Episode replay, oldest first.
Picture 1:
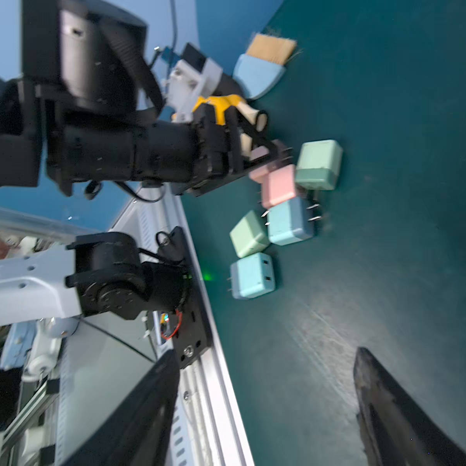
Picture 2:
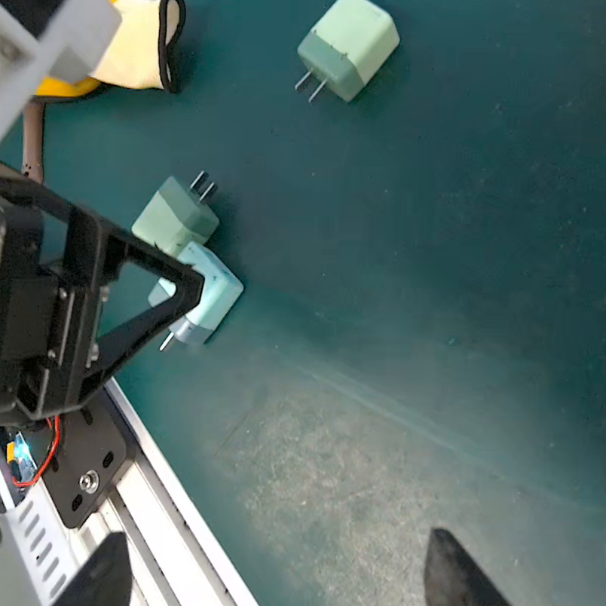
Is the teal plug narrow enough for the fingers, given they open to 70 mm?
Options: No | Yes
Yes

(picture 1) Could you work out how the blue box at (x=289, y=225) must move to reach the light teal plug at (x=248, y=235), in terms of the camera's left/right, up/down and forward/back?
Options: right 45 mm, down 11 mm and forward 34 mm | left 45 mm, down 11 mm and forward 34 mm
left 45 mm, down 11 mm and forward 34 mm

